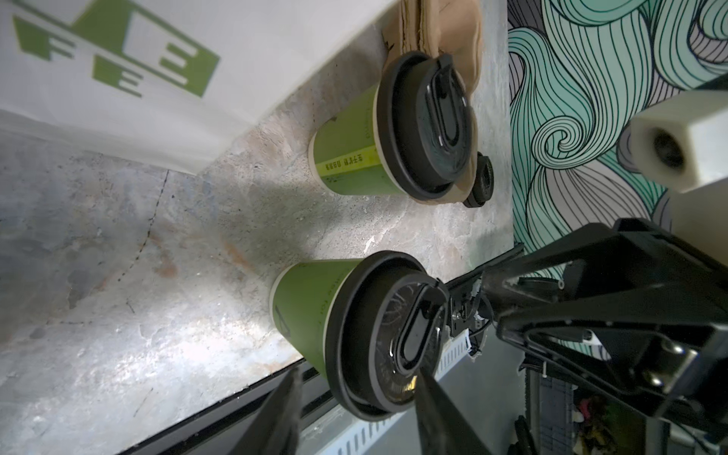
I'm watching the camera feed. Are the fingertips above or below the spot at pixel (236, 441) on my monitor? Above
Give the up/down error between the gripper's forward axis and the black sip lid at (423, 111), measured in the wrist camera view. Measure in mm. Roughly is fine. Up: 81 millimeters
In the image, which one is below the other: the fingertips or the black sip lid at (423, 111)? The fingertips
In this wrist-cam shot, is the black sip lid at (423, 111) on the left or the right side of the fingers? Right
